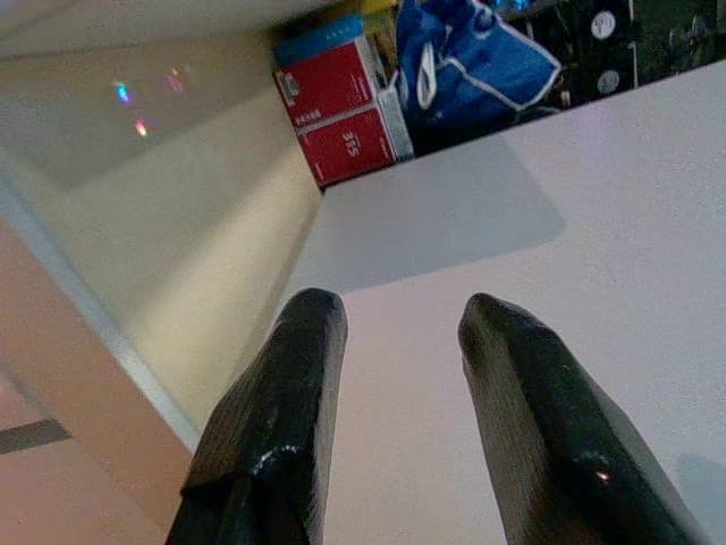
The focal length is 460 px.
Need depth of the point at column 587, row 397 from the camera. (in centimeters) Roughly 6.4 cm.
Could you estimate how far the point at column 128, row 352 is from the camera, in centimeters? Roughly 29.5 cm.
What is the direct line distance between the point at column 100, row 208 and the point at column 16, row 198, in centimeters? Roughly 5.8 cm.
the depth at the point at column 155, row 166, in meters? Roughly 0.376 m.
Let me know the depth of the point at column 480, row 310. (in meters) Roughly 0.093 m.
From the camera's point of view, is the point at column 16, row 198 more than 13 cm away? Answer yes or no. Yes.
